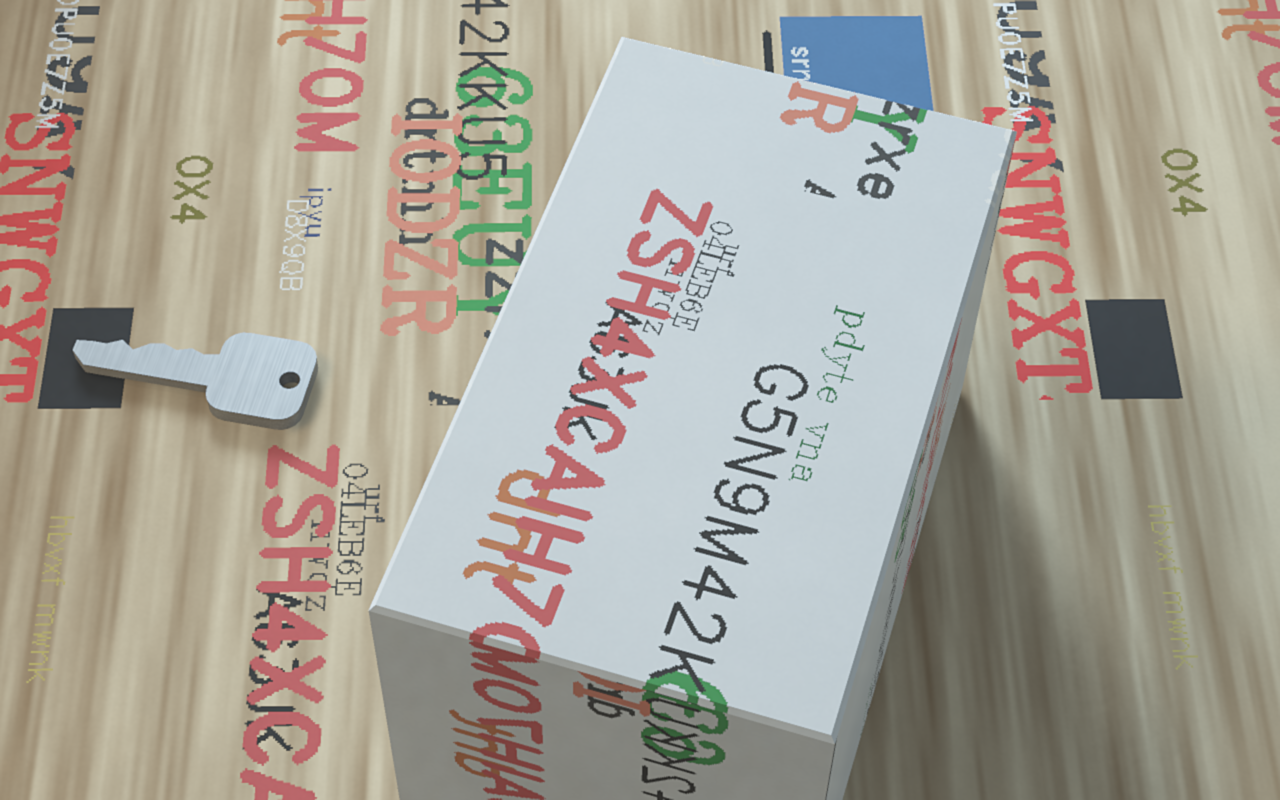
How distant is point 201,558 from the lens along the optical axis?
0.42 meters

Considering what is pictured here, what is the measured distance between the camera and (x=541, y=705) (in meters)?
0.34

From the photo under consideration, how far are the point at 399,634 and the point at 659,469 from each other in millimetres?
45

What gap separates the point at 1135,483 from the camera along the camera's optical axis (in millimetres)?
430

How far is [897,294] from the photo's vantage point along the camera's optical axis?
1.187 ft

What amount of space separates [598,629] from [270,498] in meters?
0.12

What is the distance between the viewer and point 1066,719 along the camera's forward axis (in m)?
0.40

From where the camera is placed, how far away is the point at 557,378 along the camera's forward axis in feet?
1.15

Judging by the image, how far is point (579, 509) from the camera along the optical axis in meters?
0.34

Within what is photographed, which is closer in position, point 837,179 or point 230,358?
point 837,179

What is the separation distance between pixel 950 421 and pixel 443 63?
0.14 m

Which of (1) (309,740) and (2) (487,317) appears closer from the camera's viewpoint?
(1) (309,740)

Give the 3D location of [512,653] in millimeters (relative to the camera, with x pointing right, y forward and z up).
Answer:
(-18, 326, -35)

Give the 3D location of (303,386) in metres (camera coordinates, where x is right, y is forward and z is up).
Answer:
(-0.062, 0.436, 0.002)

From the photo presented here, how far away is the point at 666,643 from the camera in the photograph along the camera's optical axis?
1.069 feet

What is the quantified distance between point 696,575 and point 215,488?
0.418 feet

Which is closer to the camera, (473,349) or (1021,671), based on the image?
(1021,671)
